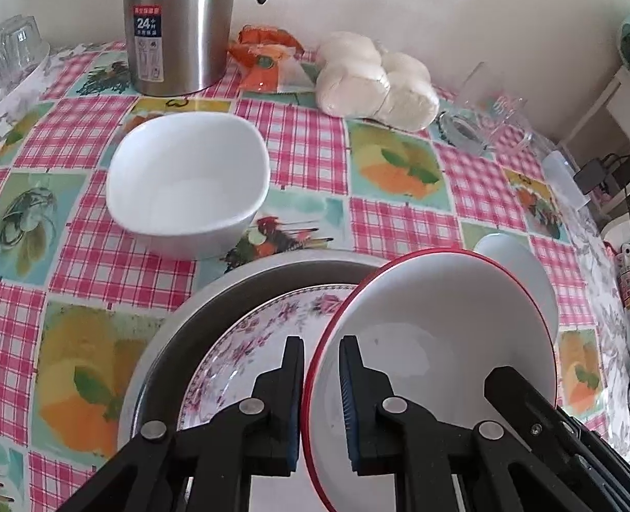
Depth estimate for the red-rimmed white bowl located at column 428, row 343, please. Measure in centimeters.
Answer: About 14.1 cm
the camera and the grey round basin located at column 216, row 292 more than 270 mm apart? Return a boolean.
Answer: False
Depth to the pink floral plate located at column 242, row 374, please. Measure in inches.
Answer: About 6.2 in
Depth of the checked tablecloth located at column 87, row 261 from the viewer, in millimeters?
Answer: About 201 mm
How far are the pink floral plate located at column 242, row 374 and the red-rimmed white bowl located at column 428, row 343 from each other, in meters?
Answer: About 0.097 m
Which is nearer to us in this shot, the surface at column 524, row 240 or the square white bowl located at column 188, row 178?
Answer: The square white bowl located at column 188, row 178
